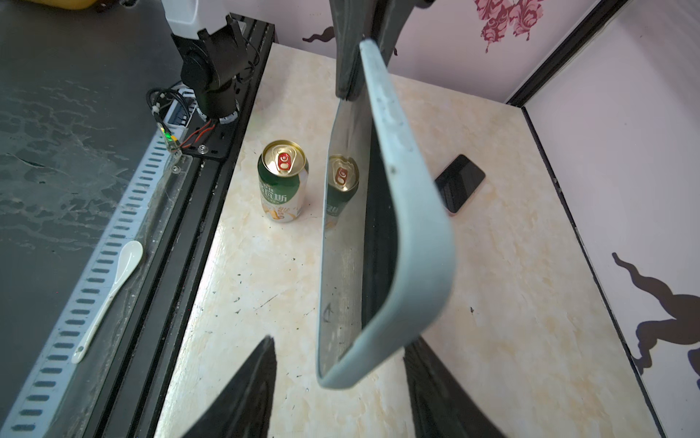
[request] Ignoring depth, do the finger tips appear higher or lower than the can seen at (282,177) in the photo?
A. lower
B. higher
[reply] A
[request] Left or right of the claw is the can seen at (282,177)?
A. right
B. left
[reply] B
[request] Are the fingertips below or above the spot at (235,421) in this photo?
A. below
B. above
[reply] B
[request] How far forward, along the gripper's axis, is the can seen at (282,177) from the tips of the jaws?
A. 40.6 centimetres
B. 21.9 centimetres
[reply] B
